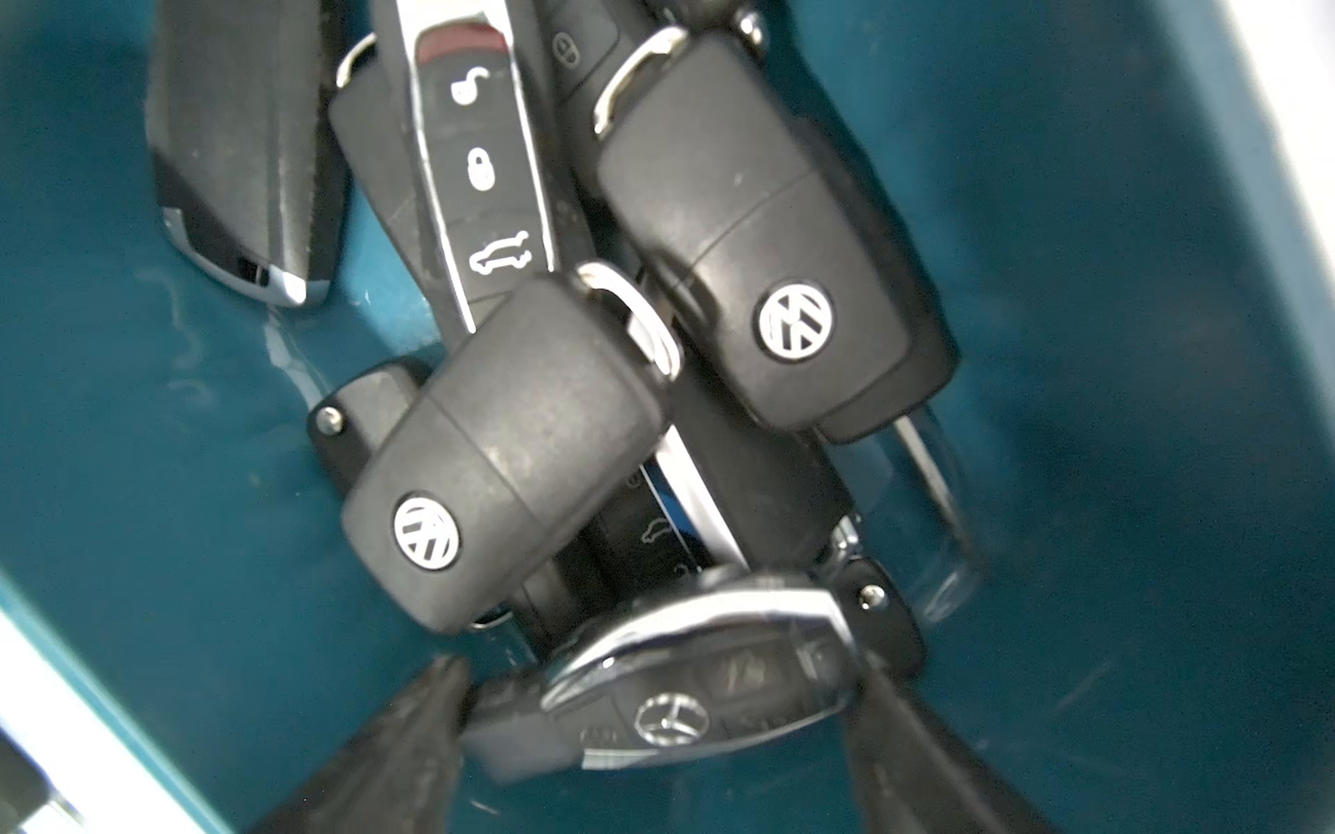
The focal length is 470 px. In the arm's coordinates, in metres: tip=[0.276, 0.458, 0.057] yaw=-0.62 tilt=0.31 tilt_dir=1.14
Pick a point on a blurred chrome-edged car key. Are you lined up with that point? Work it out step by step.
Blurred chrome-edged car key: at (670, 714)
Where the gripper would land: (654, 683)
Gap right in the picture ≈ 0.003 m
Gap up in the picture ≈ 0.006 m (measured in the arm's xy plane; from this camera angle, the point appears below the landing spot)
Picture right, in the arm's axes = (cos(yaw), sin(yaw)) = (cos(-0.62), sin(-0.62)) = (0.814, -0.581)
Picture up, in the arm's axes = (-sin(yaw), cos(yaw)) = (0.581, 0.814)
Move = gap right × picture right + gap up × picture up = 0.003 × (0.814, -0.581) + 0.006 × (0.581, 0.814) = (0.006, 0.003) m
New position = tip + move = (0.276, 0.458) + (0.006, 0.003) = (0.282, 0.461) m
Length of the move = √(0.006² + 0.003²) = 0.007 m
Lined up (within 0.02 m)? 0.007 < 0.02, so yes
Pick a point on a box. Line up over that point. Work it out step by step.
Box: at (1082, 290)
Where the gripper would land: (654, 683)
Gap right in the picture ≈ 0.073 m
Gap up in the picture ≈ 0.073 m
Picture right, in the arm's axes = (cos(yaw), sin(yaw)) = (cos(-0.62), sin(-0.62)) = (0.814, -0.581)
Picture up, in the arm's axes = (-sin(yaw), cos(yaw)) = (0.581, 0.814)
Move = gap right × picture right + gap up × picture up = 0.073 × (0.814, -0.581) + 0.073 × (0.581, 0.814) = (0.102, 0.017) m
New position = tip + move = (0.276, 0.458) + (0.102, 0.017) = (0.378, 0.475) m
Length of the move = √(0.102² + 0.017²) = 0.103 m
Lined up to begin with (within 0.02 m)? 0.103 ≥ 0.02, so no
